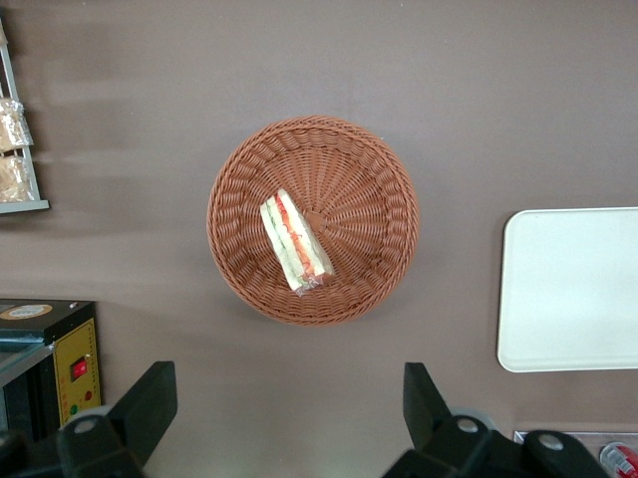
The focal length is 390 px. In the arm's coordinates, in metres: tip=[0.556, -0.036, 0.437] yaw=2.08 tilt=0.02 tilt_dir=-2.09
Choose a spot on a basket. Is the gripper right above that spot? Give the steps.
Basket: at (368, 190)
Going straight down, the gripper lands at: (312, 245)
Error right in the picture ~ 0.081 m
Error up in the picture ~ 0.067 m
Picture right, in the arm's axes = (cos(yaw), sin(yaw)) = (cos(2.08), sin(2.08)) = (-0.487, 0.873)
Picture up, in the arm's axes = (-sin(yaw), cos(yaw)) = (-0.873, -0.487)
Move = error right * picture right + error up * picture up = 0.081 * (-0.487, 0.873) + 0.067 * (-0.873, -0.487) = (-0.098, 0.038) m
Goal = tip + move = (0.556, -0.036) + (-0.098, 0.038) = (0.458, 0.002) m
Distance to move = sqrt((-0.098)**2 + 0.038**2) = 0.105 m
Lined up (within 0.02 m)? 0.105 >= 0.02, so no
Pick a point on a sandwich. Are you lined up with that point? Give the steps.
Sandwich: at (296, 244)
Going straight down, the gripper lands at: (312, 245)
Error right in the picture ~ -0.020 m
Error up in the picture ~ 0.001 m
Picture right, in the arm's axes = (cos(yaw), sin(yaw)) = (cos(2.08), sin(2.08)) = (-0.487, 0.873)
Picture up, in the arm's axes = (-sin(yaw), cos(yaw)) = (-0.873, -0.487)
Move = error right * picture right + error up * picture up = -0.020 * (-0.487, 0.873) + 0.001 * (-0.873, -0.487) = (0.009, -0.018) m
Goal = tip + move = (0.556, -0.036) + (0.009, -0.018) = (0.565, -0.054) m
Distance to move = sqrt(0.009**2 + (-0.018)**2) = 0.02012 m
Lined up (within 0.02 m)? 0.02012 >= 0.02, so no
